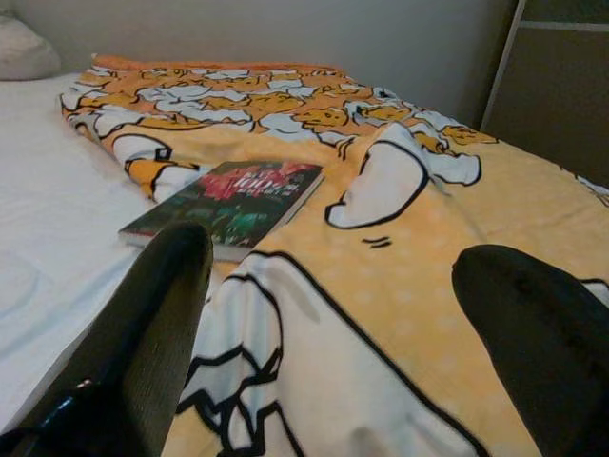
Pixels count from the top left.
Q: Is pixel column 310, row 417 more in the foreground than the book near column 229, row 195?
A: yes
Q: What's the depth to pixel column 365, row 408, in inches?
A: Estimated at 7.8 in.
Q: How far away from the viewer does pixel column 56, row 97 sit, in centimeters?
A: Estimated at 84.0 cm.
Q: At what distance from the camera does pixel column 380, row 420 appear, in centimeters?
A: I'd say 19.6 cm.
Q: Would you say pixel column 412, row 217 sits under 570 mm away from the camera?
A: yes
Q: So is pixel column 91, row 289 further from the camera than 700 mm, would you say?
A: no
